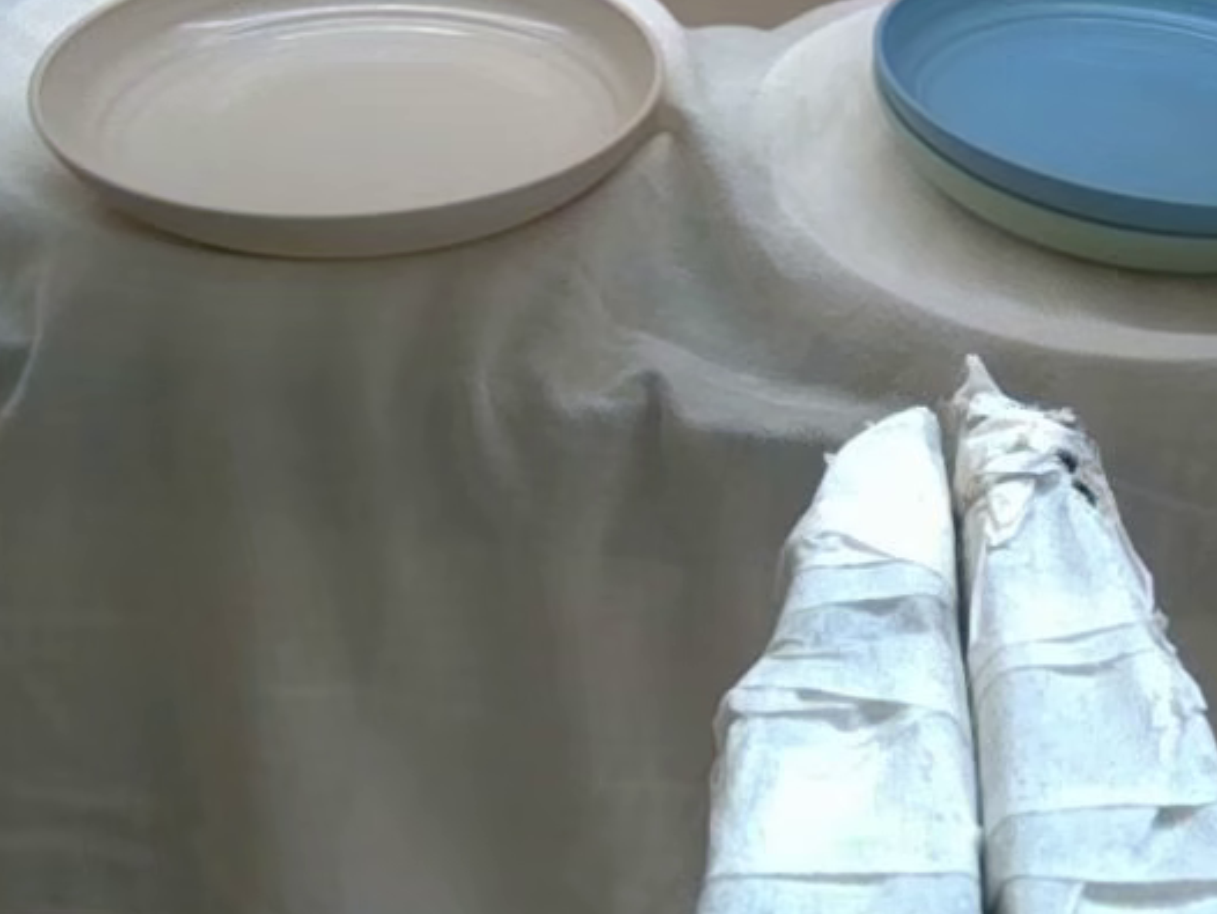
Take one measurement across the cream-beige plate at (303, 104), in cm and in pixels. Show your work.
Actual size ≈ 19.5 cm
Edges: (31, 104), (655, 104)
Apparent size = 655 − 31 = 624 px
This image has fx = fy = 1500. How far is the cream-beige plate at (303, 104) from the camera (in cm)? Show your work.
Distance = focal length × actual size ÷ apparent size = 1500 × 19.5 ÷ 624 = 46.9 cm
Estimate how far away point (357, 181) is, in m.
0.46
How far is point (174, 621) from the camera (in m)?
0.47
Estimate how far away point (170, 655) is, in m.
0.47
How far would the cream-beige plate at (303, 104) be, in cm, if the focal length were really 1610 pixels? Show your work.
Distance = focal length × actual size ÷ apparent size = 1610 × 19.5 ÷ 624 = 50.3 cm
